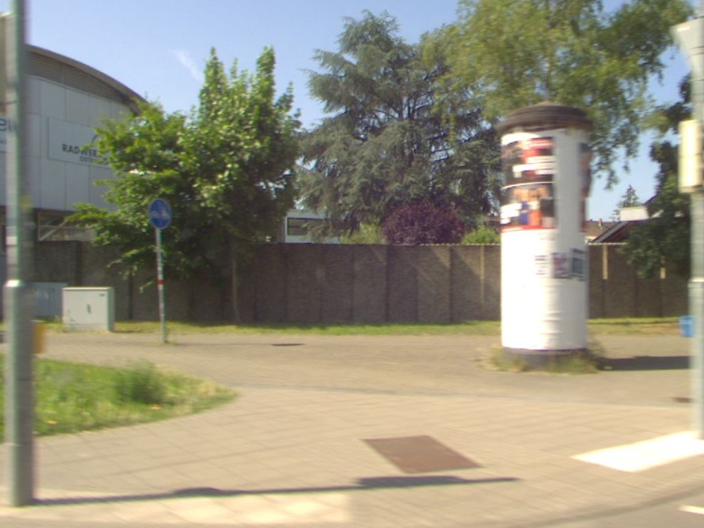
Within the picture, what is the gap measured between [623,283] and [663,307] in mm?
1637

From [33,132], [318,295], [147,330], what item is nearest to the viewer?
[33,132]

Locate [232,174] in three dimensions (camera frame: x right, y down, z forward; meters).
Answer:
(-3.14, -2.29, 20.21)

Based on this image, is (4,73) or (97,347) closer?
(4,73)

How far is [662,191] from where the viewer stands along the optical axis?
18.3 meters

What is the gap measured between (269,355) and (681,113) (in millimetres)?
13450

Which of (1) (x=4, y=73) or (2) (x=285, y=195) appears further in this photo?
(2) (x=285, y=195)

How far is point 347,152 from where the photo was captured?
149 feet

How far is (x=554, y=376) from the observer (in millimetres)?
11296

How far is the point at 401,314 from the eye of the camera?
23032 millimetres

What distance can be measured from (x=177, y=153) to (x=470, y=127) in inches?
1296

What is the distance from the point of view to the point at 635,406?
340 inches

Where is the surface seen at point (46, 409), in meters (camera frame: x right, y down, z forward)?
(-2.93, 1.36, 7.52)

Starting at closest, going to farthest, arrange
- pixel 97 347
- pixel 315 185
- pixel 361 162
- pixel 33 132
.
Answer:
pixel 33 132, pixel 97 347, pixel 361 162, pixel 315 185

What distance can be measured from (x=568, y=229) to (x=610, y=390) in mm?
2838

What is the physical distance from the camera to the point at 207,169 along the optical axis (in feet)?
65.5

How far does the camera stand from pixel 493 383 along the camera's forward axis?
10604 millimetres

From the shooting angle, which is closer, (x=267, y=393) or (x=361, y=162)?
(x=267, y=393)

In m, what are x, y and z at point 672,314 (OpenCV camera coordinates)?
(10.45, 1.59, 23.12)

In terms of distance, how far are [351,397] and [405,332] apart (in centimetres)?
890

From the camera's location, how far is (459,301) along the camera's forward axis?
75.2 feet

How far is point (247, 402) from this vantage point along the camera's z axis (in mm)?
8709

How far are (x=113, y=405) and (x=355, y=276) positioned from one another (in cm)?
1552
